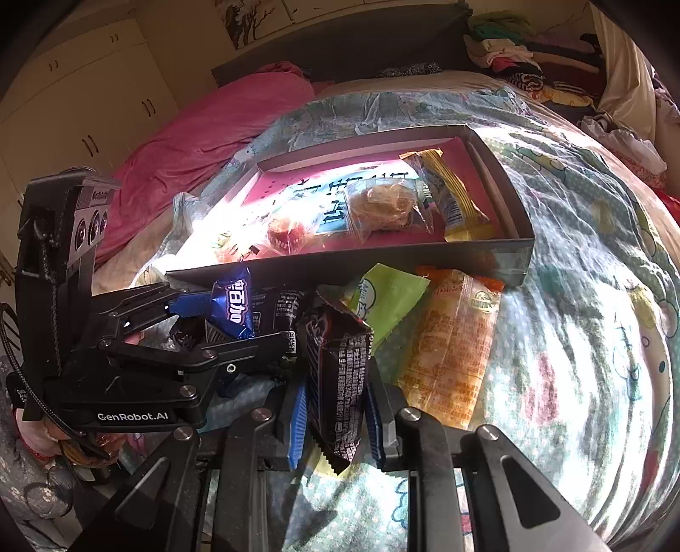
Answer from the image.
> For the dark bar at (340, 374) and point (154, 147), which is farther from the camera? Answer in a sentence.
Point (154, 147) is more distant.
> For point (209, 254) and point (479, 261), which is farther from the camera? Answer in a sentence.
Point (209, 254) is more distant.
> For point (480, 478) and point (145, 159), which is farther from the camera? Answer in a sentence.
Point (145, 159) is more distant.
> For point (378, 449) and point (135, 441), which is farther from the camera? Answer in a sentence.
Point (135, 441) is more distant.
